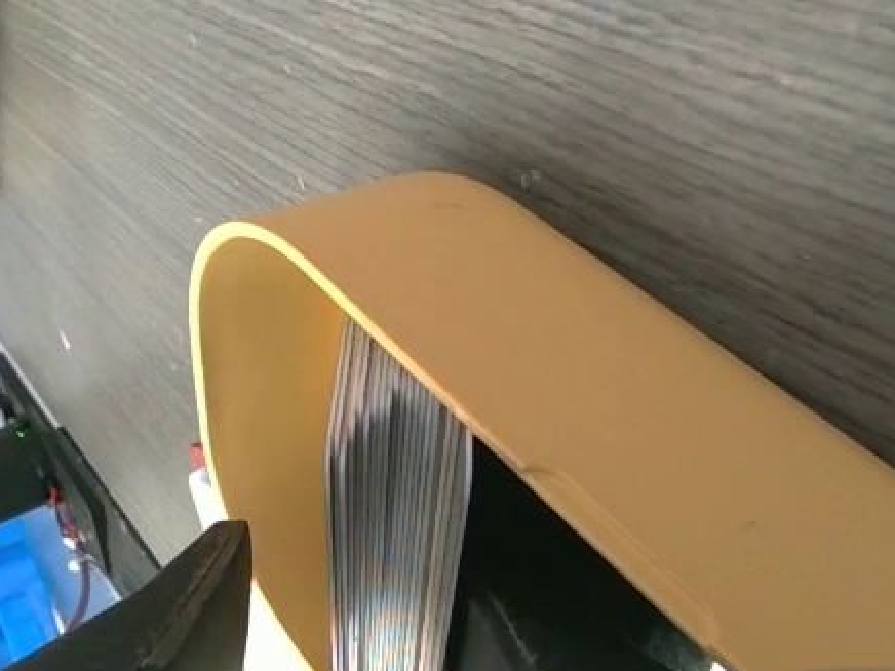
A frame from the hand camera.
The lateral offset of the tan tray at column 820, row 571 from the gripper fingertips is 0.048 m right.
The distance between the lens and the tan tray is 0.087 m.
